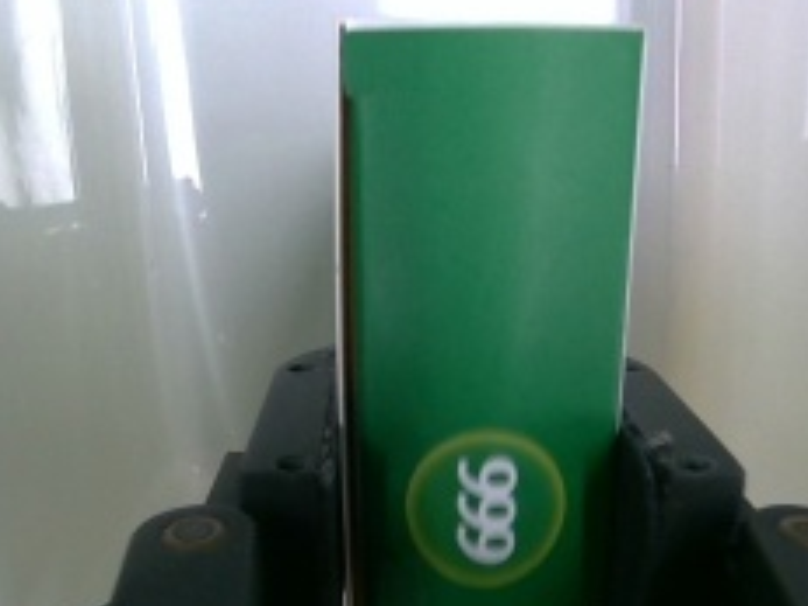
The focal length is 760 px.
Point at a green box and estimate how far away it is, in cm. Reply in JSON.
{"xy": [487, 113], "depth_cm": 7.5}
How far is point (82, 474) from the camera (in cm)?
22.1
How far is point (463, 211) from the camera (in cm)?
7.7
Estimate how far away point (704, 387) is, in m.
0.233
